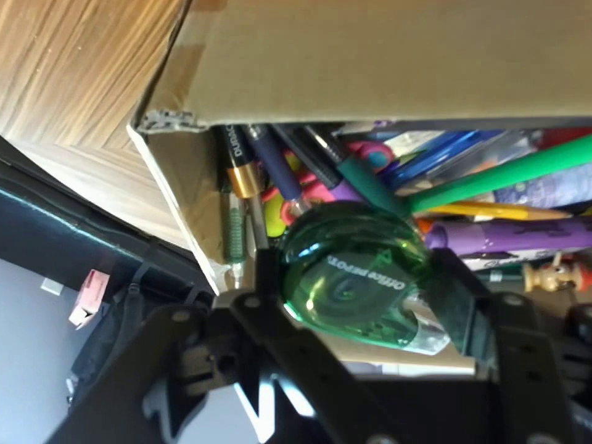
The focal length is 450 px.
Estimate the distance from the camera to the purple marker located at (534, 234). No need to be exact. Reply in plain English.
The distance from the camera to the purple marker located at (534, 234) is 24cm.
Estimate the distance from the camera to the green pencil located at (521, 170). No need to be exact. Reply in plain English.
The distance from the camera to the green pencil located at (521, 170) is 18cm.
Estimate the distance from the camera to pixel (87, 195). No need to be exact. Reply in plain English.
The distance from the camera to pixel (87, 195) is 36cm.
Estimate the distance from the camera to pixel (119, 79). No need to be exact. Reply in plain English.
The distance from the camera to pixel (119, 79) is 26cm.
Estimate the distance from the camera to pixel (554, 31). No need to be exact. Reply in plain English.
The distance from the camera to pixel (554, 31) is 15cm.
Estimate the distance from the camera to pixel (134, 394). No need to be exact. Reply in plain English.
The distance from the camera to pixel (134, 394) is 9cm.
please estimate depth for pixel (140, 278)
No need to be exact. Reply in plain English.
Looking through the camera, pixel (140, 278) is about 143cm away.
